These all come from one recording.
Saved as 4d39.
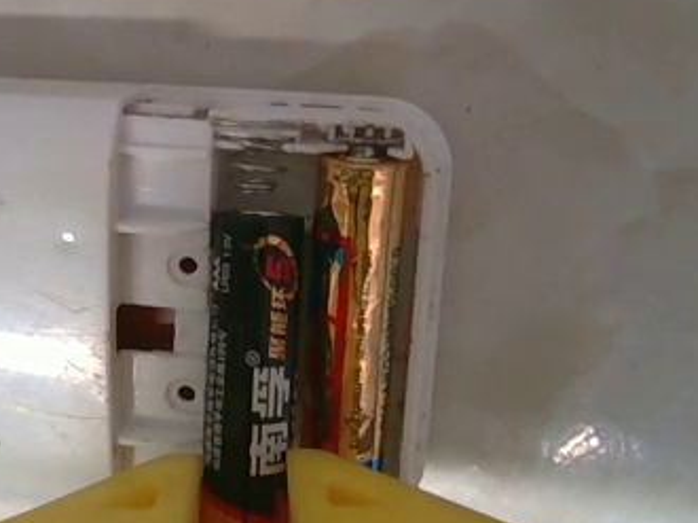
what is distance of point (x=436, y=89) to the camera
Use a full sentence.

The depth of point (x=436, y=89) is 10.0 cm.

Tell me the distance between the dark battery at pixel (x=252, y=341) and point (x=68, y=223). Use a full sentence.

A string stretched from the dark battery at pixel (x=252, y=341) to point (x=68, y=223) would measure 2.4 cm.

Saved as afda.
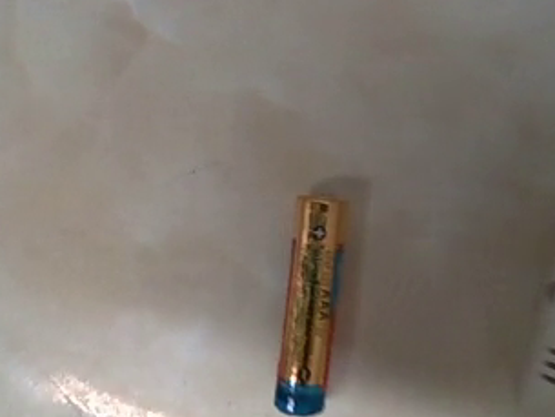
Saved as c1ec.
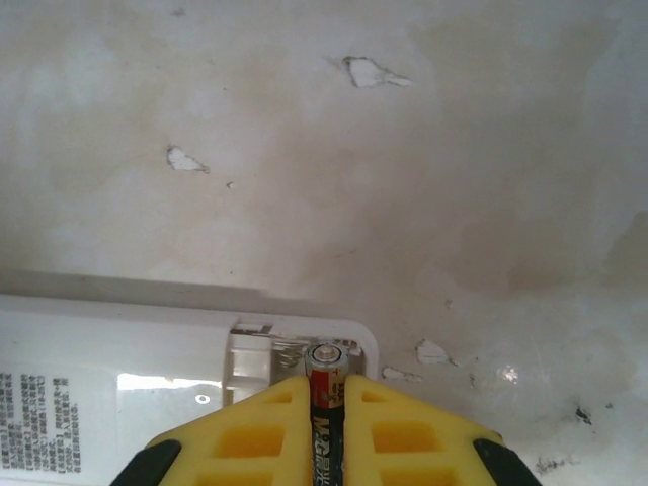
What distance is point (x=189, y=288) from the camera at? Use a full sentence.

Point (x=189, y=288) appears at a camera distance of 10.9 cm.

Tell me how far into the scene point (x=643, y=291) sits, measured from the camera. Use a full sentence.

Along the camera's viewing axis, point (x=643, y=291) is 9.6 cm out.

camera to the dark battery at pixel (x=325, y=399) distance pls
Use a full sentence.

Relative to the camera, the dark battery at pixel (x=325, y=399) sits at a depth of 8.9 cm.

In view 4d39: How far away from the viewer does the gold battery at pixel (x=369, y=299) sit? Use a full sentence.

Measured from the camera, the gold battery at pixel (x=369, y=299) is 9.3 cm away.

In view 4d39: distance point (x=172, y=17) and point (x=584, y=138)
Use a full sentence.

The direct distance between point (x=172, y=17) and point (x=584, y=138) works out to 5.1 cm.

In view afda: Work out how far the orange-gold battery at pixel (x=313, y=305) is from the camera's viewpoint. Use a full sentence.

The camera sees the orange-gold battery at pixel (x=313, y=305) at a depth of 13.7 cm.

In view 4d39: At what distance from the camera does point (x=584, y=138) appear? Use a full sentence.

The distance from the camera to point (x=584, y=138) is 10.1 cm.

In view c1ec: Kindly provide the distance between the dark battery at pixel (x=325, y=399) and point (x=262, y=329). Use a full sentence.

The distance from the dark battery at pixel (x=325, y=399) to point (x=262, y=329) is 2.6 cm.

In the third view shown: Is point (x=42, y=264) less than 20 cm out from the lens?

yes

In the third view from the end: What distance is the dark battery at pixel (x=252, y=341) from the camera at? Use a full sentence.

Seen from the camera, the dark battery at pixel (x=252, y=341) lies at a depth of 9.0 cm.

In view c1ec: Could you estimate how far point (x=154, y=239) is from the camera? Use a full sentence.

From where the picture was taken, point (x=154, y=239) is about 10.8 cm away.

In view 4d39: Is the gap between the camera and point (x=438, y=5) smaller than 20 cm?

yes

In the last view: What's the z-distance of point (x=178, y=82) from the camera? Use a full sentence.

Point (x=178, y=82) sits 10.2 cm from the camera.

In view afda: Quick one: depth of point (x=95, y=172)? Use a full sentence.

In camera coordinates, point (x=95, y=172) has a depth of 15.3 cm.

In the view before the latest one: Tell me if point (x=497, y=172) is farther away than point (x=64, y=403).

no

